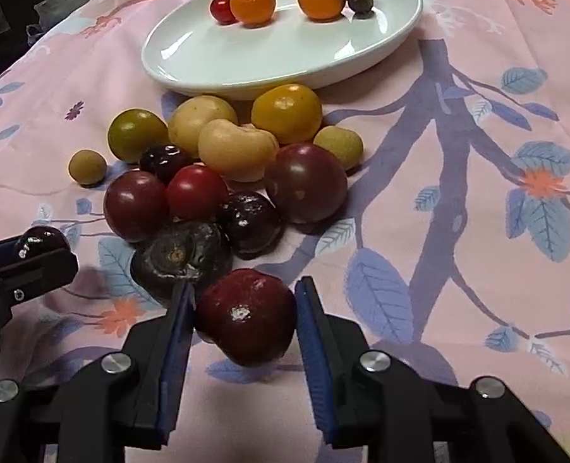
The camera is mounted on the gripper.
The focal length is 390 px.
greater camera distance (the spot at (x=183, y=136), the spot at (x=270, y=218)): spot at (x=183, y=136)
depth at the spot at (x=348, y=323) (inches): 4
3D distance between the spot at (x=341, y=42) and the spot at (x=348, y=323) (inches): 11
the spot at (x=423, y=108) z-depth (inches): 9
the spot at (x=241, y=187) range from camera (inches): 9
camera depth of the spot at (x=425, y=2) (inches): 13
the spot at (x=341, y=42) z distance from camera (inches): 12
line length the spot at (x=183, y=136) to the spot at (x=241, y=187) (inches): 2
